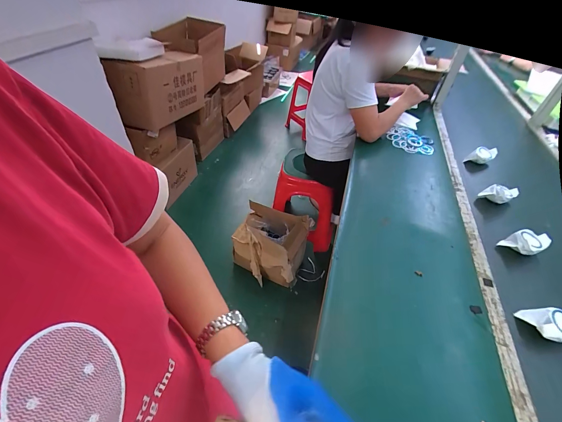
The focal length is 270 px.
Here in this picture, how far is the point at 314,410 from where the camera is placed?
0.243 m

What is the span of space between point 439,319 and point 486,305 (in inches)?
4.97

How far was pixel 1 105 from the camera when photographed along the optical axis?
0.179m

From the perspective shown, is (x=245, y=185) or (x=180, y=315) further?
(x=245, y=185)

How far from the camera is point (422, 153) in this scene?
1.040 metres

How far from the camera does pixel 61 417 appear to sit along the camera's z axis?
15.2cm

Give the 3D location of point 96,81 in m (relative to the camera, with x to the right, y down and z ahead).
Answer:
(-0.748, -0.523, 1.108)

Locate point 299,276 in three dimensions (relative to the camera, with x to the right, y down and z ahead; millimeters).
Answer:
(105, 360, 1513)

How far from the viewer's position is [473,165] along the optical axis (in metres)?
1.037

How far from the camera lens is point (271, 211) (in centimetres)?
142.3

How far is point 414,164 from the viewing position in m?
0.984

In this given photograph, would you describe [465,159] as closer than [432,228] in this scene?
No

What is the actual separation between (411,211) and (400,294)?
0.907ft

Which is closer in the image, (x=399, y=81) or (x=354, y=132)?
(x=354, y=132)

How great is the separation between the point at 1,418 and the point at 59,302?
56mm

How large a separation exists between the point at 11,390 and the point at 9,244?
74 mm

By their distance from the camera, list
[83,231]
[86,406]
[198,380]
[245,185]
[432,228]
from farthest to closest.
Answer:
[245,185]
[432,228]
[198,380]
[83,231]
[86,406]

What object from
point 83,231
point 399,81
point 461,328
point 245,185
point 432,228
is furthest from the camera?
point 245,185

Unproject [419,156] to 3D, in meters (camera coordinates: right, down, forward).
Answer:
(0.523, -0.206, 1.031)

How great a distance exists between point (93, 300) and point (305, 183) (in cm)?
123.8

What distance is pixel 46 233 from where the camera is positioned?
0.169 m

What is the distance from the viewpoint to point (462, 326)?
0.565 meters

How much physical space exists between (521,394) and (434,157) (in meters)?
0.770
